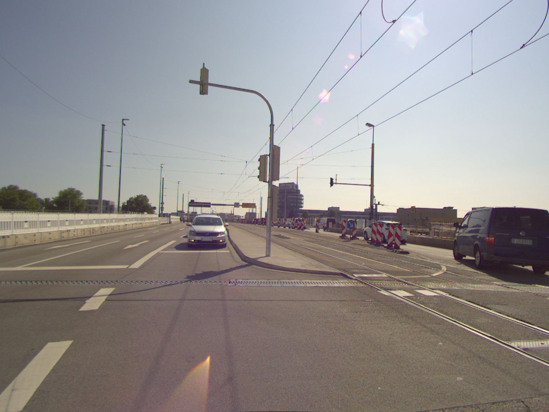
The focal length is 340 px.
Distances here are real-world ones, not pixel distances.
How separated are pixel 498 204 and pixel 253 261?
7.45m

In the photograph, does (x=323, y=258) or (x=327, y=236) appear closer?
(x=323, y=258)

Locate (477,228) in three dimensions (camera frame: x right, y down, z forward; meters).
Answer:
(6.41, 0.68, 10.60)

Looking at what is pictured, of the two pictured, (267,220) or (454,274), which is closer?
(454,274)

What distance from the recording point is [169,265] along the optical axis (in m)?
9.42

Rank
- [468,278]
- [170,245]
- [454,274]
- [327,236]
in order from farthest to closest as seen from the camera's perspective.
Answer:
[327,236]
[170,245]
[454,274]
[468,278]

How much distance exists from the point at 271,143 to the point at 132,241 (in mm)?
9719

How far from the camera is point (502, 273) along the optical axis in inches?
361

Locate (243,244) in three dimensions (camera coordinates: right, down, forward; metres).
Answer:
(-1.34, 1.58, 14.58)

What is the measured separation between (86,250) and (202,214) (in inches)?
211

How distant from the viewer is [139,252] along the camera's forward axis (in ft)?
41.0

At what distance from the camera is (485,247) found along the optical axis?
999 cm

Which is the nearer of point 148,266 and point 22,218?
point 148,266

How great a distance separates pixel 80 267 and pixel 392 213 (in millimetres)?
14352

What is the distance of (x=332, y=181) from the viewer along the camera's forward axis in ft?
122

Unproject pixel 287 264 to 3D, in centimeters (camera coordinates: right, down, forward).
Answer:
(37, 155, 938)

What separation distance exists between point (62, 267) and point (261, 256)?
545 cm

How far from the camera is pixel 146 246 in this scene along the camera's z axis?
48.5ft

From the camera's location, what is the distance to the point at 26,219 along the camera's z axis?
53.2 ft

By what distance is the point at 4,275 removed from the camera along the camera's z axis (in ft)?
25.9

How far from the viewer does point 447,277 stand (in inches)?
324

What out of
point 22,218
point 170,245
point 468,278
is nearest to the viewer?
point 468,278

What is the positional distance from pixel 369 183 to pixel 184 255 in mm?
30222
